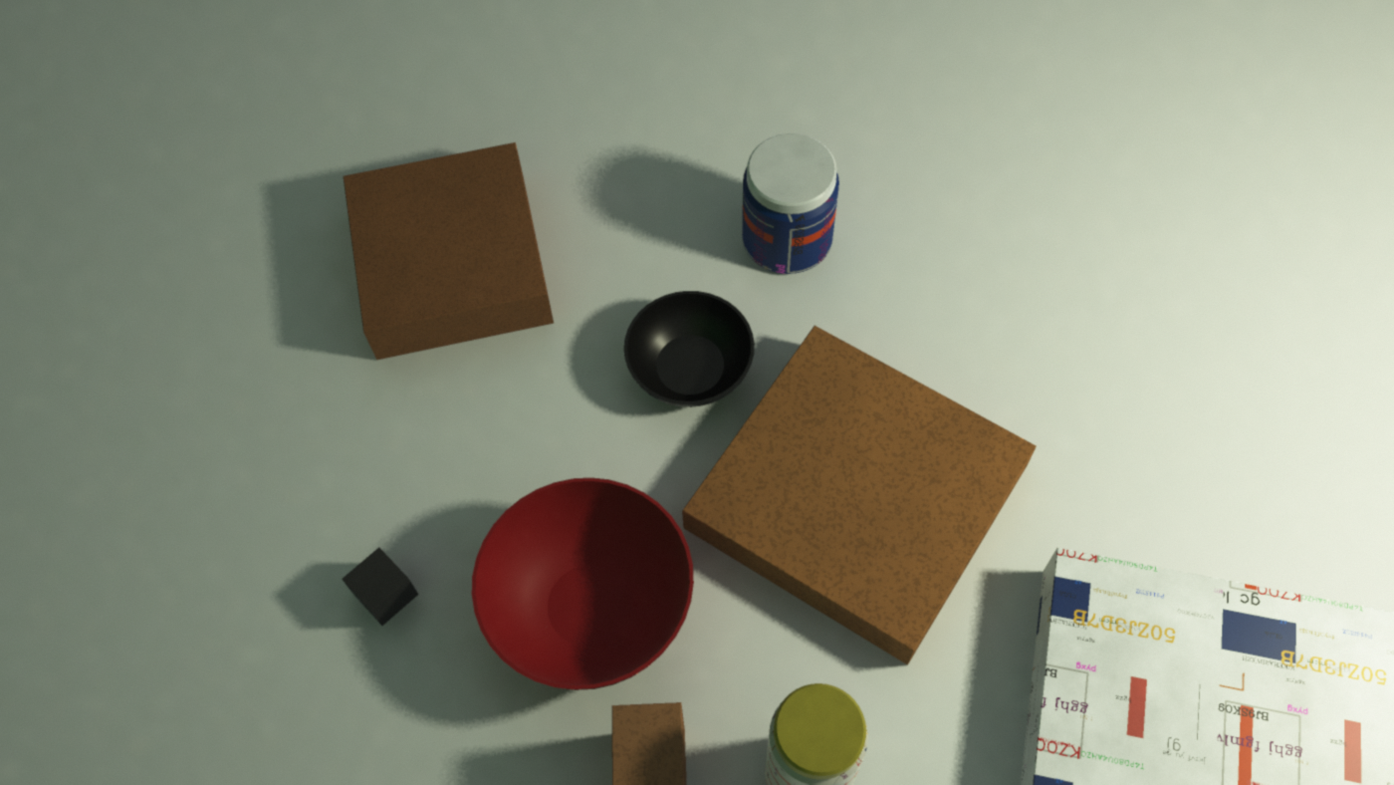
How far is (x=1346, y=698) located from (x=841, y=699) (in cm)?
38.9

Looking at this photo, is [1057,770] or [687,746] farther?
[687,746]

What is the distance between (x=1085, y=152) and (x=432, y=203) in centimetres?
61.5

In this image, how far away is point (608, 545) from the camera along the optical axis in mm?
1096

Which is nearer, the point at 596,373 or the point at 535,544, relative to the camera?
the point at 535,544

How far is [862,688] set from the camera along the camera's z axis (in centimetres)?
104.7

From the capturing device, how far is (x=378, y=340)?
1.165 m

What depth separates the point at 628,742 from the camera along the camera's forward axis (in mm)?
949

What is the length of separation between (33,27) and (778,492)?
92.8 centimetres

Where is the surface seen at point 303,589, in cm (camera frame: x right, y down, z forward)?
(-32.1, 16.0, 109.5)

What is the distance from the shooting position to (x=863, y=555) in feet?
3.466

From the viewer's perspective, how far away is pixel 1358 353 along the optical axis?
1.174m

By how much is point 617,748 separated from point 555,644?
5.47 inches

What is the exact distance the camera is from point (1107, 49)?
133.9 centimetres

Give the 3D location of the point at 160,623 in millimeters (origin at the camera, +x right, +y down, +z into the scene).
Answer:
(-433, 186, 1085)

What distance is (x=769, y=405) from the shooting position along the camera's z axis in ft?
3.672

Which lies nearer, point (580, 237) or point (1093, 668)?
point (1093, 668)
